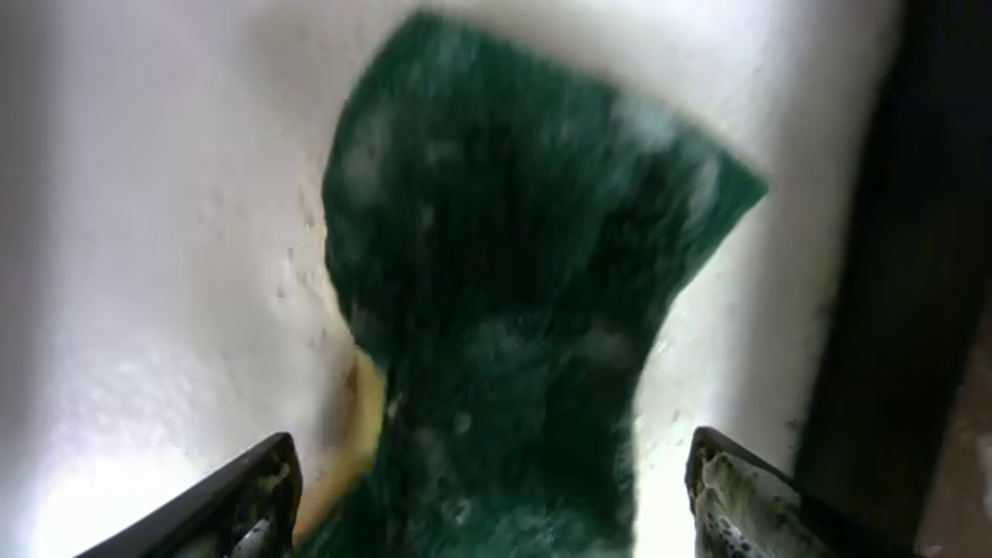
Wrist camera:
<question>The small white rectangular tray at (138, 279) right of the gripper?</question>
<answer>Nope</answer>
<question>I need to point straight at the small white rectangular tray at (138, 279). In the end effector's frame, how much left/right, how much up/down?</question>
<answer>Left by 6.8cm / up by 3.0cm</answer>
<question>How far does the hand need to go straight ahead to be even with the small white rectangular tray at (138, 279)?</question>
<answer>1.6cm</answer>
